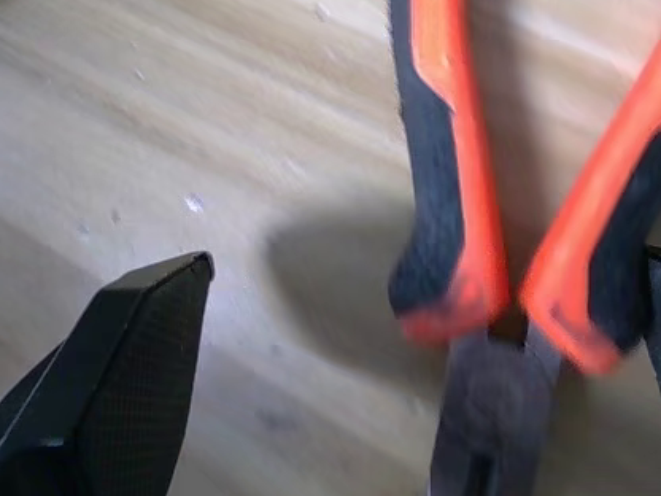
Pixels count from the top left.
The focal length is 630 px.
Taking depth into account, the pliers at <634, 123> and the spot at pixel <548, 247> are 2 cm apart.
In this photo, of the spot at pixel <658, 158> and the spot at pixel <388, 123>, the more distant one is the spot at pixel <388, 123>.
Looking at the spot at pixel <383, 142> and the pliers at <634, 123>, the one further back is the spot at pixel <383, 142>.
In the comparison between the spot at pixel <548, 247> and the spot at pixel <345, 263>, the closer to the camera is the spot at pixel <548, 247>.
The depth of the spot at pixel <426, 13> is 10 cm.
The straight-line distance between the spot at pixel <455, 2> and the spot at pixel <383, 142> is 3 cm.
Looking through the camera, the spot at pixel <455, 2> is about 10 cm away.
